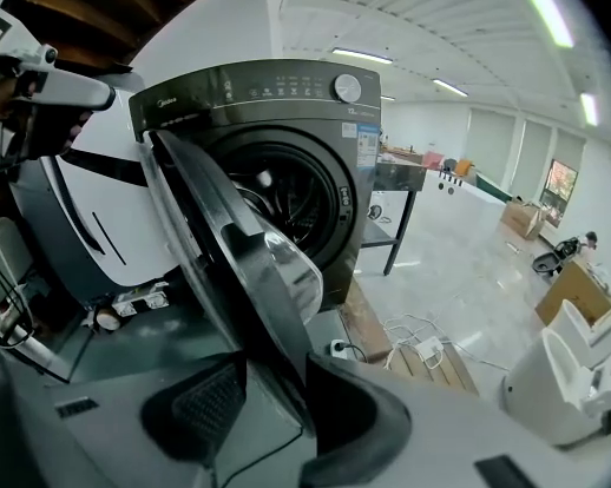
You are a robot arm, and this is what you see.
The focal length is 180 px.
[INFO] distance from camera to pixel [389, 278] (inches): 55.0
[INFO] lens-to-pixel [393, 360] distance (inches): 26.1
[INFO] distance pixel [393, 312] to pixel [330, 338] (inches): 26.9
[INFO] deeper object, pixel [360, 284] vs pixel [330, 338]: pixel [360, 284]
